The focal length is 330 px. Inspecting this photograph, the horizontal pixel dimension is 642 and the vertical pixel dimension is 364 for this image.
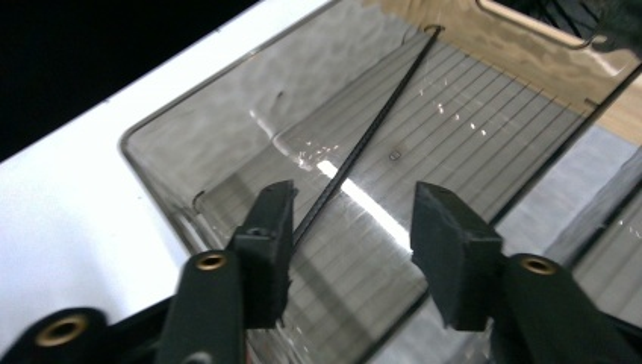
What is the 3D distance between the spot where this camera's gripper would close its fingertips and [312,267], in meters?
0.10

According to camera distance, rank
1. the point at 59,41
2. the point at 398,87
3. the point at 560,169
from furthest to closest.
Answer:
the point at 59,41
the point at 398,87
the point at 560,169

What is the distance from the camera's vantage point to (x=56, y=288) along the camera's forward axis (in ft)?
0.72

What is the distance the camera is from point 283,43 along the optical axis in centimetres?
20.5

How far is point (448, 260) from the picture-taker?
77 millimetres

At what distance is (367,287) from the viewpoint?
190 millimetres

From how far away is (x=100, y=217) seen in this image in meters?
0.24

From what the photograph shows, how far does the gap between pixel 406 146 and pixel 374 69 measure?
8.0cm

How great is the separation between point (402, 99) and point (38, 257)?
0.29 meters

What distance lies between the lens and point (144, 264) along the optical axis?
8.63 inches

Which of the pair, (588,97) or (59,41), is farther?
(59,41)

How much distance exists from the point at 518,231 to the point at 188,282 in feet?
0.63

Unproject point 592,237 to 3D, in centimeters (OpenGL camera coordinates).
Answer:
(15.4, -3.1, -18.5)

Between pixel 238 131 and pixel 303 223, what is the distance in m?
0.08

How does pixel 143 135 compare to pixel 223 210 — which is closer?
pixel 143 135

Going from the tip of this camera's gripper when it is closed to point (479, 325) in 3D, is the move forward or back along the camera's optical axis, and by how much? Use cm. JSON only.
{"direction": "back", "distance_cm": 3.9}

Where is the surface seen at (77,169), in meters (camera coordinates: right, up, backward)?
(-0.200, 0.010, -0.270)

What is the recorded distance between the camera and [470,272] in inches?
2.74

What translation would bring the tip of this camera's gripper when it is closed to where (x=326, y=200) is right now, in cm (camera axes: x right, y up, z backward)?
(-0.5, -0.6, -10.8)

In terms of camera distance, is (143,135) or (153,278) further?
(153,278)

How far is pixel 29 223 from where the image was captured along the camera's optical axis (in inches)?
9.83

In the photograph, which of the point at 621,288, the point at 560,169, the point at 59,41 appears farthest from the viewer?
the point at 59,41

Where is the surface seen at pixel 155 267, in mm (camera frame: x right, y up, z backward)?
(-110, -57, -217)

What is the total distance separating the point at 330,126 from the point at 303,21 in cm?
7.5

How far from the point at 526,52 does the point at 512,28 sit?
2.0 cm

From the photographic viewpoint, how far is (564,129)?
22.0 cm

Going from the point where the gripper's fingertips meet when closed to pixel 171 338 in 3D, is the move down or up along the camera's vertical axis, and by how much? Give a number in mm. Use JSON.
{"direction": "down", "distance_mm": 17}
